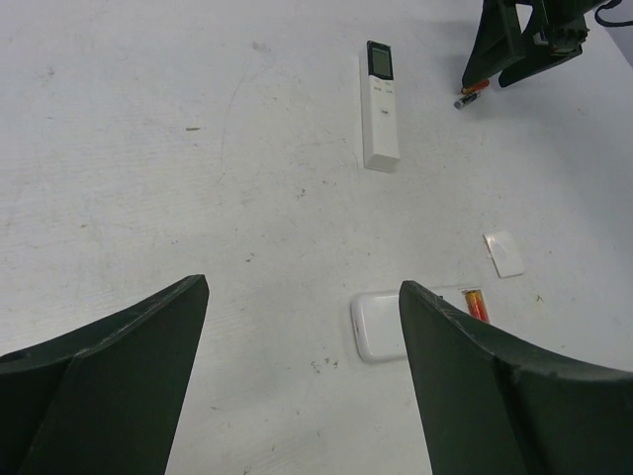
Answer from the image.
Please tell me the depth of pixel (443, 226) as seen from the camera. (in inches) Approximately 15.3 inches.
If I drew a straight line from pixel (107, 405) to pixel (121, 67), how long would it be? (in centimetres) Straight line: 35.5 centimetres.
